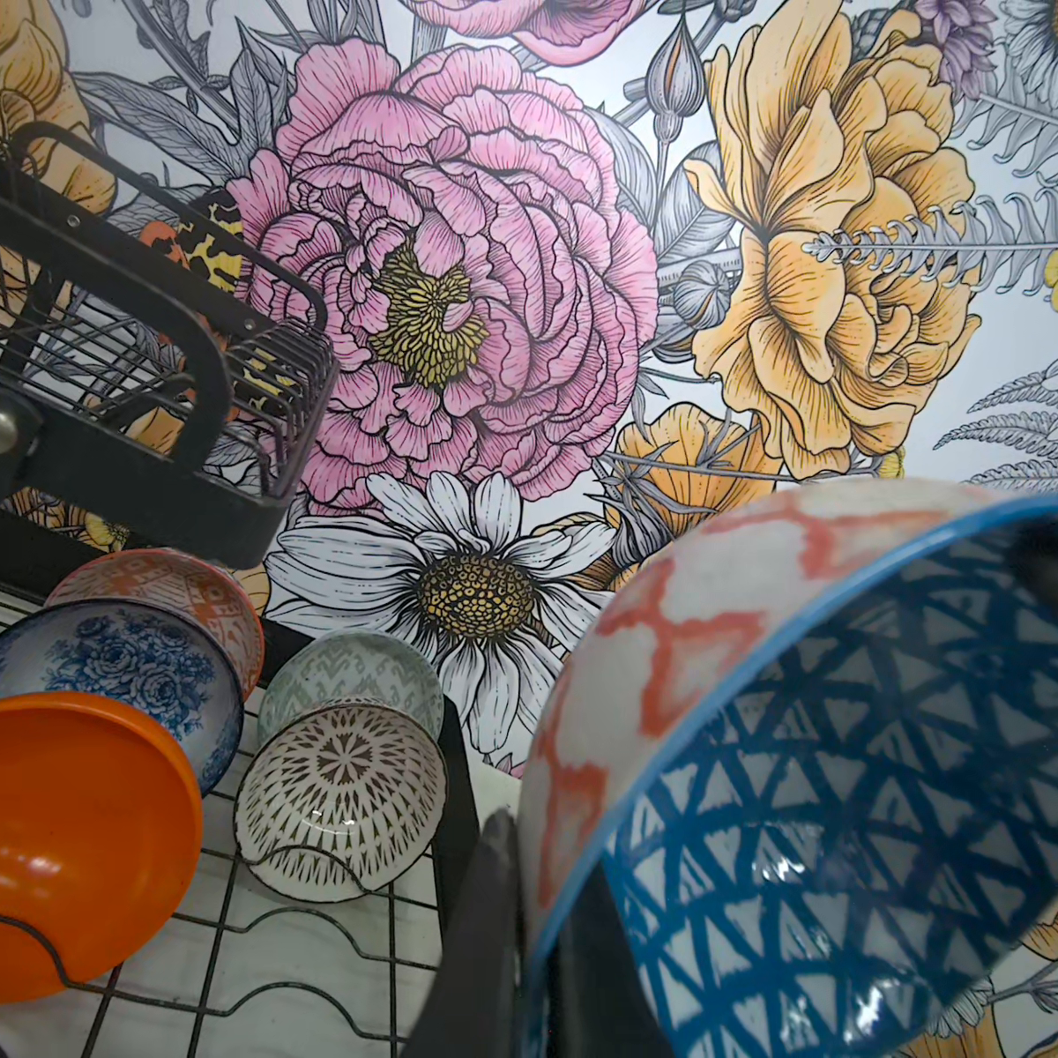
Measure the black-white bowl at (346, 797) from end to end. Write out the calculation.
Real span ≈ 10.9 cm
Edge pixels: (273, 736), (406, 869)
Span in pixels = √((406 - 273)² + (869 - 736)²) = 188 px
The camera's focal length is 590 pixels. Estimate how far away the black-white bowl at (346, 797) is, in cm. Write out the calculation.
Depth = focal length · real span / span in pixels = 590 · 10.9 / 188 = 34.2 cm
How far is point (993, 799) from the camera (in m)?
0.124
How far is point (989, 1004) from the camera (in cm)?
56.9
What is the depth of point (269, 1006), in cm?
26.8
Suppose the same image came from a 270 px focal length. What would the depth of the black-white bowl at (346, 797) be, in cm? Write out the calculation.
Depth = focal length · real span / span in pixels = 270 · 10.9 / 188 = 15.7 cm
